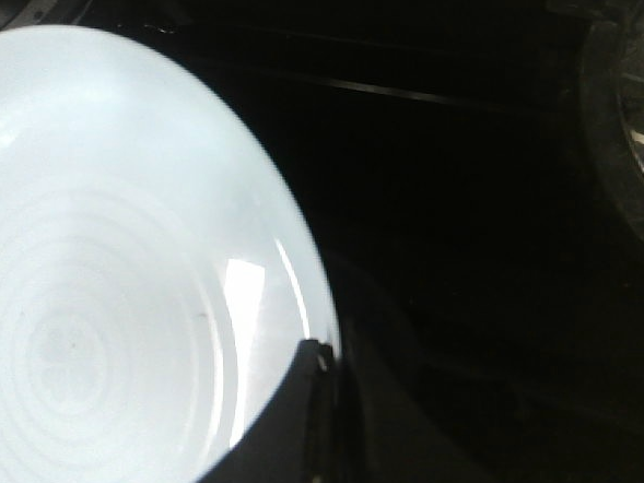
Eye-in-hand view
Prompt: how far between the point at (411, 175) and the point at (272, 36)
[mm] Reply in plain English.
Response: Roughly 100 mm.

Prompt: Tell me the distance from the viewpoint to the point at (269, 230). [mm] Reply in plain English.
Response: About 137 mm.

Prompt: Give me the range from the camera to the point at (70, 435). [mm] Reply in plain English.
Response: About 149 mm from the camera.

Prompt: how far away is the point at (483, 15) from the camera in this shot
[mm] Reply in plain English.
Response: I'd estimate 232 mm.

Prompt: Measure how far the point at (269, 230) and the point at (494, 330) are from each other. [mm] Reply in plain English.
Response: Somewhere around 101 mm.

Prompt: What's the depth to the point at (411, 175) in mm? Reply in plain English.
Response: It's roughly 218 mm from the lens.

Prompt: Assess if the point at (494, 330) is at a larger distance from the camera than the point at (272, 36). (Y/N)
Response: N

Prompt: Guess how far the point at (299, 85) is from the lens. [mm] Reply in plain English.
Response: The depth is 244 mm.

